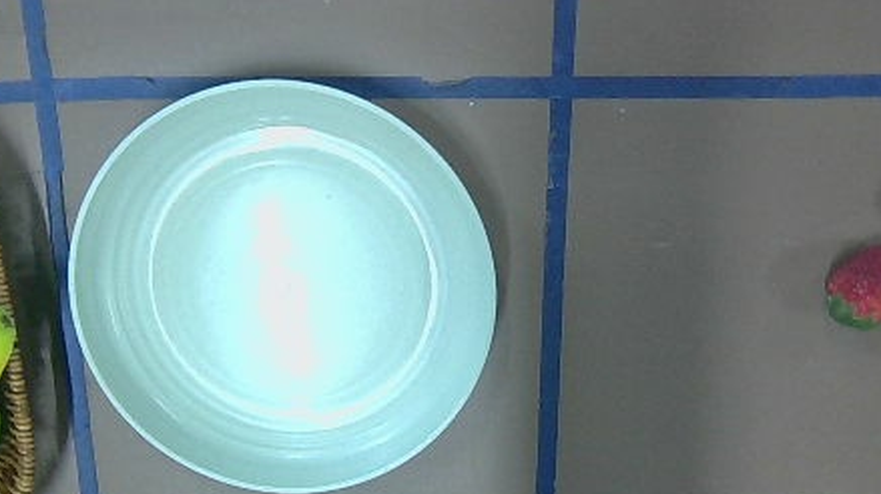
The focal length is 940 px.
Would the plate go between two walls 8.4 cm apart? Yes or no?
no
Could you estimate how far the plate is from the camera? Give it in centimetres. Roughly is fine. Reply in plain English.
In this image, the depth of the plate is roughly 45 cm.
